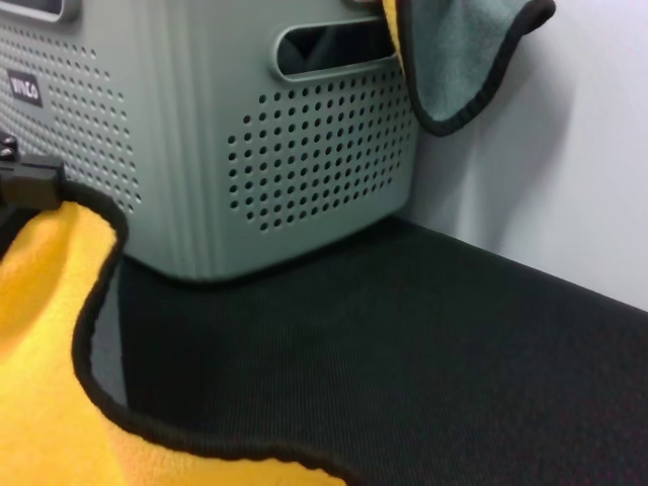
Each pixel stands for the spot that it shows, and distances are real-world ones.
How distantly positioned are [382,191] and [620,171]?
159mm

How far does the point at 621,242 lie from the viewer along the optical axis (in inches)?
15.81

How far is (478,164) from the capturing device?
0.460 meters

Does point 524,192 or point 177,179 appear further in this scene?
point 524,192

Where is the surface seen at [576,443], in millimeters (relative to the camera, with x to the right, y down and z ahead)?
(109, 88, 274)

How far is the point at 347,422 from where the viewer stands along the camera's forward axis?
279 mm

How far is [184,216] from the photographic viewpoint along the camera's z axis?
0.357 meters

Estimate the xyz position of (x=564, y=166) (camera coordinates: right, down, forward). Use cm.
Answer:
(15.7, -5.3, 41.4)

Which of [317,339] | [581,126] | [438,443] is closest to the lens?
[438,443]

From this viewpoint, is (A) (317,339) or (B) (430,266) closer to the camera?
(A) (317,339)

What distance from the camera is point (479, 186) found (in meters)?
0.465

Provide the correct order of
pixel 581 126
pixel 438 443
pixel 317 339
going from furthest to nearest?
pixel 581 126
pixel 317 339
pixel 438 443

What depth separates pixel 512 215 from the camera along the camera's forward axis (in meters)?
0.452

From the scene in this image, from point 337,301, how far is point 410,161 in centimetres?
14.6

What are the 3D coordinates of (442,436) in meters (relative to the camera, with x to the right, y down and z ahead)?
(0.050, 0.085, 0.273)

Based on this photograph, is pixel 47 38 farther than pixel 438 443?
Yes

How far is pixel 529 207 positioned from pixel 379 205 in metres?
0.107

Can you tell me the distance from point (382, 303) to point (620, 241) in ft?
0.535

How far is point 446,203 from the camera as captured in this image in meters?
0.493

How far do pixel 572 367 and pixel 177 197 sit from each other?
9.24 inches

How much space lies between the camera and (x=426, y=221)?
0.512 meters

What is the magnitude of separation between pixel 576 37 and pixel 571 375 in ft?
0.685

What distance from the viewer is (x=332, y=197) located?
1.372ft
